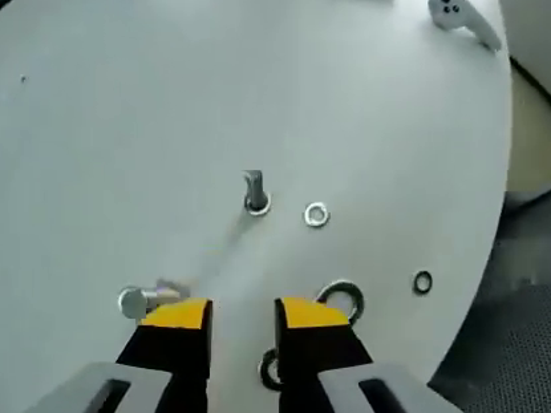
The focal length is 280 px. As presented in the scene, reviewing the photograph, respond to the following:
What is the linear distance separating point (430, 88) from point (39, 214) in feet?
1.397

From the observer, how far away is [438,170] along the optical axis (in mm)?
226

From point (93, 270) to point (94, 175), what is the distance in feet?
0.281

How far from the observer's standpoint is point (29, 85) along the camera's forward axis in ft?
0.822

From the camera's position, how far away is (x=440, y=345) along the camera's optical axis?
0.180 meters

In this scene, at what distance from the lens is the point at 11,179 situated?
208 mm

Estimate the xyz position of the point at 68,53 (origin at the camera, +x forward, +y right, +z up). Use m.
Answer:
(0.267, -0.282, 0.207)

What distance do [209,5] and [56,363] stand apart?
17.21 inches

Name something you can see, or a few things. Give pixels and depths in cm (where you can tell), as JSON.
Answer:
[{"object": "white round table", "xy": [128, 76], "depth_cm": 25.0}, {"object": "large ring", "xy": [340, 296]}, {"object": "short threaded stud", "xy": [254, 191], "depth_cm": 17.5}, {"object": "silver bolt", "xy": [142, 300], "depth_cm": 12.5}]

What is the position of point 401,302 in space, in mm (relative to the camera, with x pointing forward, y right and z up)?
(192, 98, -74)

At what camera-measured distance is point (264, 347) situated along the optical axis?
0.594 feet

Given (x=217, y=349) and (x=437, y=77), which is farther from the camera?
(x=437, y=77)

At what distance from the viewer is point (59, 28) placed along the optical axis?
291mm

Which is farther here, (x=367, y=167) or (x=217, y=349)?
(x=367, y=167)

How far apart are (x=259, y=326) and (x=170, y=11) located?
0.379m

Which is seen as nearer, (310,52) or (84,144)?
(84,144)

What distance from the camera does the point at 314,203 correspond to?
21.3 centimetres

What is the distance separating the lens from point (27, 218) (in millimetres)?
197
